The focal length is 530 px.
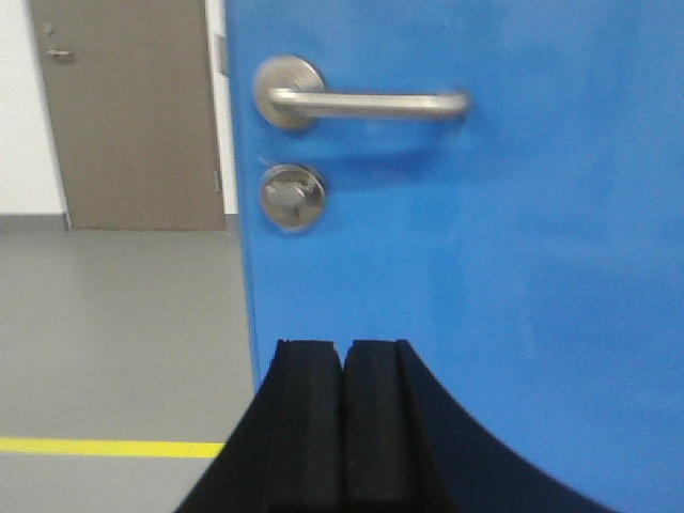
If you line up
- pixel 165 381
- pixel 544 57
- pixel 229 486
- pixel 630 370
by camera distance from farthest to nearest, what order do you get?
pixel 165 381
pixel 630 370
pixel 544 57
pixel 229 486

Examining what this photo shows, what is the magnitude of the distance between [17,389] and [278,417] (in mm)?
2076

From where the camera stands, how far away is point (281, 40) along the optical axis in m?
0.387

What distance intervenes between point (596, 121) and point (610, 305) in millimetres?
150

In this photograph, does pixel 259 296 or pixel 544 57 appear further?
pixel 259 296

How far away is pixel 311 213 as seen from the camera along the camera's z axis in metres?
0.425

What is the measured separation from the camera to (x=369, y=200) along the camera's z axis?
422 millimetres

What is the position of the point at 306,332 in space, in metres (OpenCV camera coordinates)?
(-0.032, 0.085, 0.475)

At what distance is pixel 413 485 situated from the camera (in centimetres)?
7.9

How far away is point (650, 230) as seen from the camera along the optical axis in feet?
1.325

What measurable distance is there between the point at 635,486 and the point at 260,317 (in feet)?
1.240

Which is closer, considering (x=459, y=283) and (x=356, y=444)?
(x=356, y=444)

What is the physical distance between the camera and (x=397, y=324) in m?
0.459

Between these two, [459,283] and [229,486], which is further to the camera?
[459,283]

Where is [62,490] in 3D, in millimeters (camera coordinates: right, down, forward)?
(-726, 654, 1383)

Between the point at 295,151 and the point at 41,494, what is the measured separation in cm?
141.3

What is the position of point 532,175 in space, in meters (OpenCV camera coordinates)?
(0.144, -0.048, 0.401)

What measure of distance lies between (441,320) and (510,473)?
38.4cm

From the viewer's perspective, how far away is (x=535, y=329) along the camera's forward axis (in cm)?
44.5

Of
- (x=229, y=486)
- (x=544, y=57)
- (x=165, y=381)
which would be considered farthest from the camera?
(x=165, y=381)

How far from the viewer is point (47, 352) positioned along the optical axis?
200.1 cm

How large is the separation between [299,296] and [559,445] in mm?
272

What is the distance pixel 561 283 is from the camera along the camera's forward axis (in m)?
0.428
